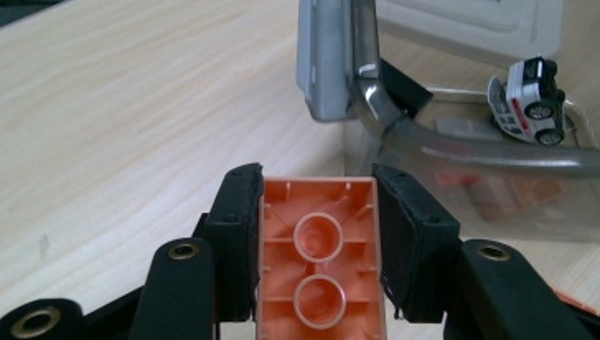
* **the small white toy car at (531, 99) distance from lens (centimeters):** 24.2
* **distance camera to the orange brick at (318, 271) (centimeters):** 9.2
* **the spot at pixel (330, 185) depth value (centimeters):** 9.8
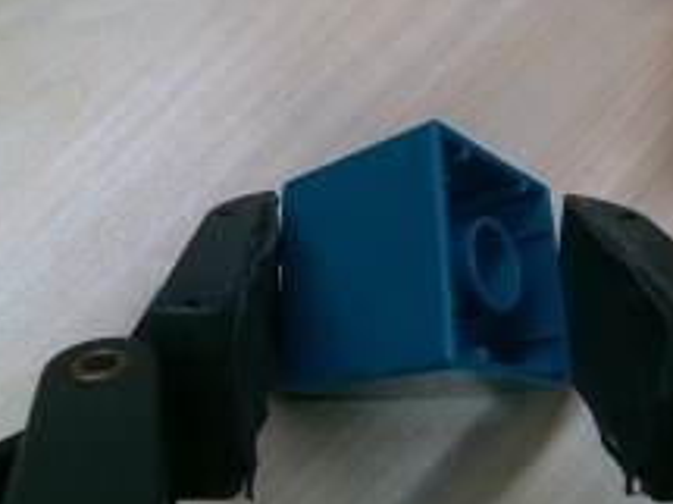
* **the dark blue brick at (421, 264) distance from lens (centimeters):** 7.7
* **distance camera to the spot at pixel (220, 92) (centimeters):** 12.6
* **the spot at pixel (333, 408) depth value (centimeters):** 10.8
